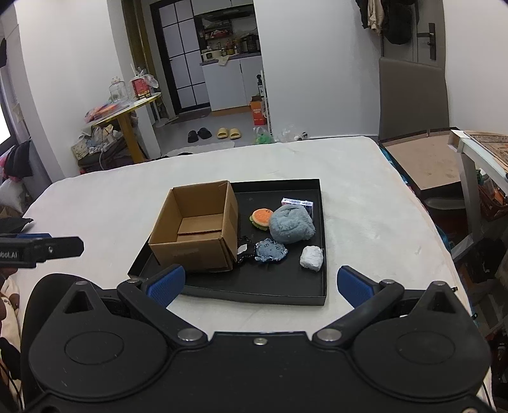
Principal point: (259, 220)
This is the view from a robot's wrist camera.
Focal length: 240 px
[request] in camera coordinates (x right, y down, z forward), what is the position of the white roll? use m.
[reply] (0.097, 0.090, 0.428)
